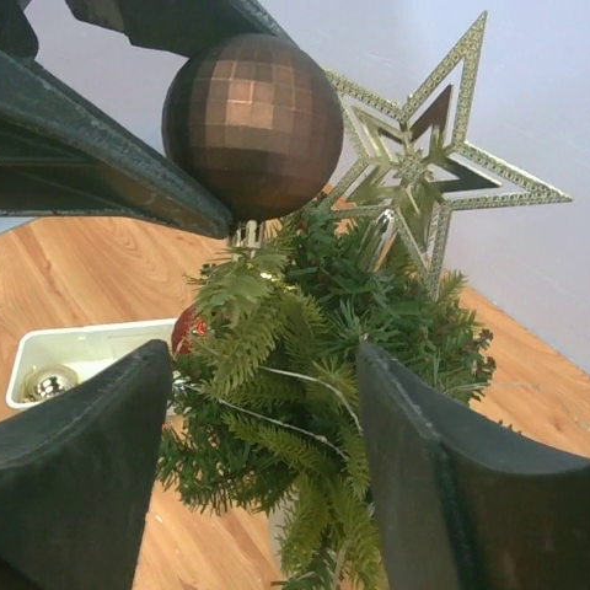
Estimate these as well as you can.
check: width of the brown faceted ball < 3 in?
A. Yes
B. No
=> A
